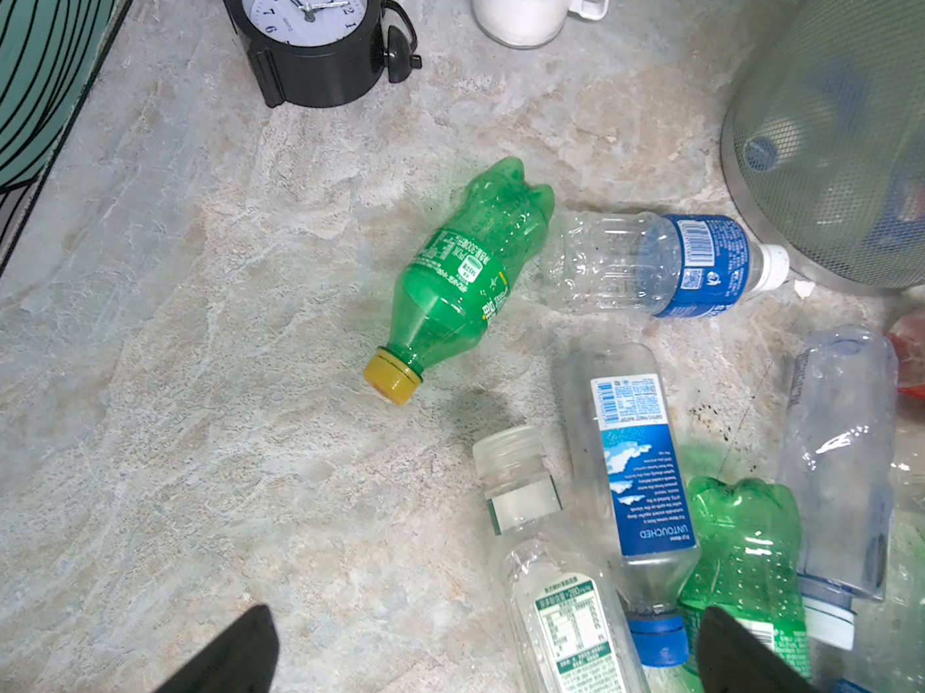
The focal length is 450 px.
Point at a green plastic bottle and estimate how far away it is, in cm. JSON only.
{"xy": [457, 278], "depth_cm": 25.0}
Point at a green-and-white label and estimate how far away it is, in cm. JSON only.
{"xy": [589, 679], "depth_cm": 20.4}
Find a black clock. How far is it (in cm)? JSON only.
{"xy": [308, 10], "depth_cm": 31.9}
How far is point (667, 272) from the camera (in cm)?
27.3
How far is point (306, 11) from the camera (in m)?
0.318
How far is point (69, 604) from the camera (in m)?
0.237
